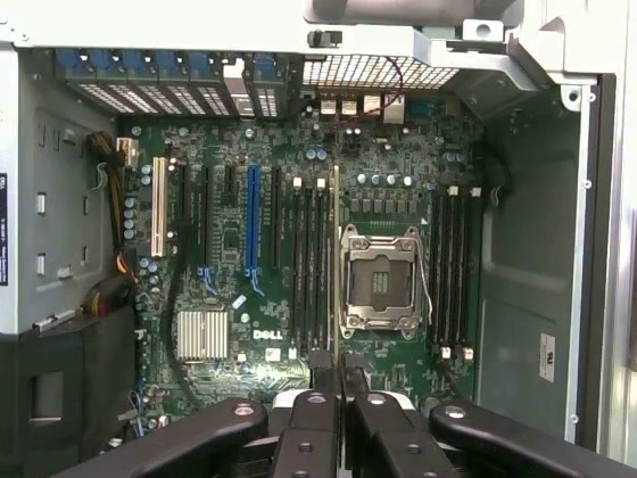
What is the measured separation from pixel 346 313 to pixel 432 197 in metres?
0.130

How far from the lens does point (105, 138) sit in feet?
1.067

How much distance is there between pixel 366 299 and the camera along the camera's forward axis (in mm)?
406

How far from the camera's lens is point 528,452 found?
8.8 cm

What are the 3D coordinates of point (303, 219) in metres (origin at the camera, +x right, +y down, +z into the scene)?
(-0.014, -0.018, 0.400)

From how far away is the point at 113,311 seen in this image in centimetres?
33.7

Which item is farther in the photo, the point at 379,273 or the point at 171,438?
the point at 379,273

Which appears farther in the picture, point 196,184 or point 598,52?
point 196,184

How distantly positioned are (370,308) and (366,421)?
0.309 metres

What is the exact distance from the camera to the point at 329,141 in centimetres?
40.0

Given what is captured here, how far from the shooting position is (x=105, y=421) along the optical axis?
318 mm

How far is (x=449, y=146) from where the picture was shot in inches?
16.05

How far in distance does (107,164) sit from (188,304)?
138mm

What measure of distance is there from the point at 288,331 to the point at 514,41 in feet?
0.929

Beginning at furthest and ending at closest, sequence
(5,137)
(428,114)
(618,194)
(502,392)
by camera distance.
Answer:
1. (618,194)
2. (428,114)
3. (502,392)
4. (5,137)

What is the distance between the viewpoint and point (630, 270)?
0.447 metres

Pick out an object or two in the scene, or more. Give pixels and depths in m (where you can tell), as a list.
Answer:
- ram (334, 262)
- empty processor socket (380, 283): 0.406 m

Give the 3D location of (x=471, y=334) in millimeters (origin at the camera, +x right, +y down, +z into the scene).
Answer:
(139, 87, 415)
